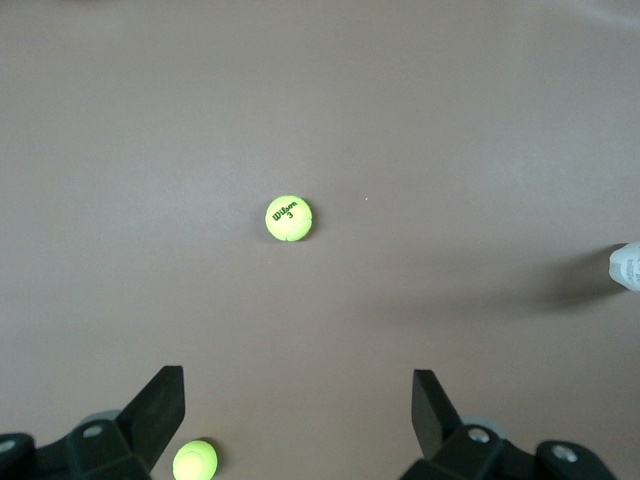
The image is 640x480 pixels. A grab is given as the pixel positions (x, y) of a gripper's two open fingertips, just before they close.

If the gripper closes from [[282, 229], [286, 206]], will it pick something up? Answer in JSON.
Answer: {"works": false, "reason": "too_narrow"}

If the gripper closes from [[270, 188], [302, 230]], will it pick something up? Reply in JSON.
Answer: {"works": false, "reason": "finger_hits_object"}

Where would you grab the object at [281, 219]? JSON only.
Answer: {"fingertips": [[288, 246], [291, 190]]}

